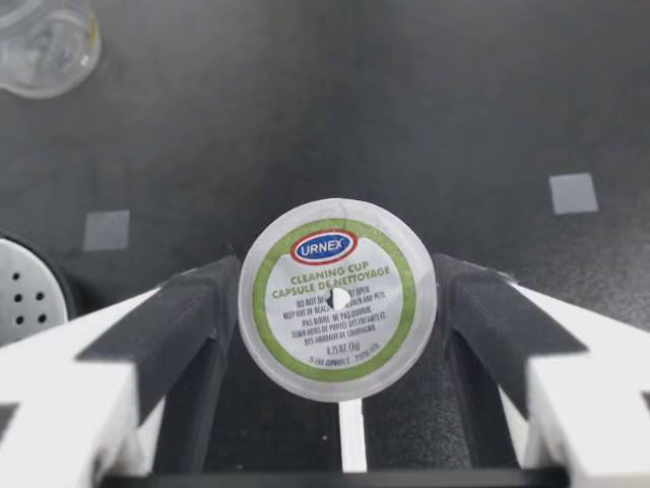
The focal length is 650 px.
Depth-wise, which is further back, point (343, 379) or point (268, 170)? point (268, 170)
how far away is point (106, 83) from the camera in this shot 32.2 centimetres
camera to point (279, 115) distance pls 31.1 centimetres
